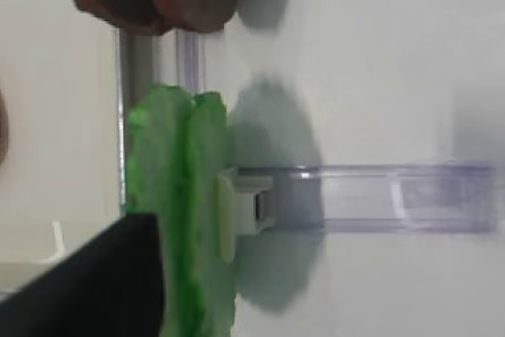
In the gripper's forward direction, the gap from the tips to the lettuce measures 11.1 centimeters.
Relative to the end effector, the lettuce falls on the left.
